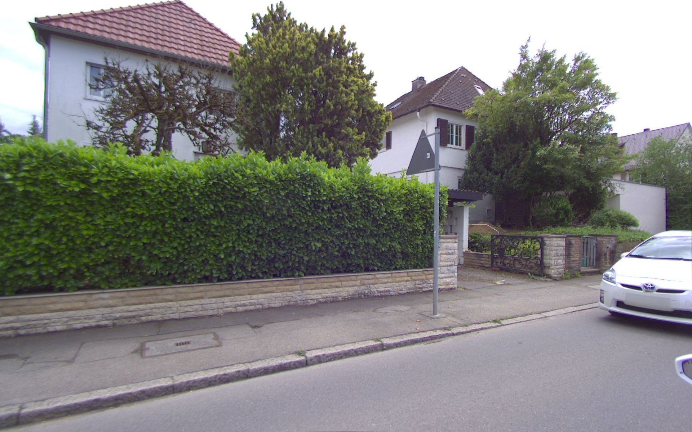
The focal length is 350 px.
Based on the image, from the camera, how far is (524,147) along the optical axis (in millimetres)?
16442

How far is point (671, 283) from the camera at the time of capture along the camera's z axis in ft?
18.2

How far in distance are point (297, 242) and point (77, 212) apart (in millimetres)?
2961

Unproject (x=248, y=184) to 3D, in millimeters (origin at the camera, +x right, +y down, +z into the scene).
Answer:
(-1503, -492, 5321)

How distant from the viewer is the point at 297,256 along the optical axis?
597cm

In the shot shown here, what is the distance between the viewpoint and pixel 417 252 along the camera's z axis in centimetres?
736

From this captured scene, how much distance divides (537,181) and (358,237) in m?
11.4

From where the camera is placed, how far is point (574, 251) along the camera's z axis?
10.3m

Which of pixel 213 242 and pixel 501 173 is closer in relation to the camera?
pixel 213 242

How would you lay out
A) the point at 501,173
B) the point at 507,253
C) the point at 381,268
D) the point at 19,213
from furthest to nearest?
1. the point at 501,173
2. the point at 507,253
3. the point at 381,268
4. the point at 19,213

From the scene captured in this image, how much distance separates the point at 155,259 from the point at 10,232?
154cm

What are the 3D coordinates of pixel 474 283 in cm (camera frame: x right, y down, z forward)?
(294, 146, 831)

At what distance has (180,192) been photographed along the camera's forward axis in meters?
4.79

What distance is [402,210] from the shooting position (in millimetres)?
6959

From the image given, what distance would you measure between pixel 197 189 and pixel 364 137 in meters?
7.00

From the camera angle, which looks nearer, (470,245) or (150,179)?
(150,179)

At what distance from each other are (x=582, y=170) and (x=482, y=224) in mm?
4502

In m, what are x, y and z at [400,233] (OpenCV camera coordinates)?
(1.04, 0.28, 7.05)

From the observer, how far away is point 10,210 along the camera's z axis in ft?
13.4

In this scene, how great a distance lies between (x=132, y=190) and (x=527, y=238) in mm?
10870

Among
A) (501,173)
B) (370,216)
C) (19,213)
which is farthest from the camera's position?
(501,173)

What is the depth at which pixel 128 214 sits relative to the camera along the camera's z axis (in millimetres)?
4620

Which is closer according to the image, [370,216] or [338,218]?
[338,218]
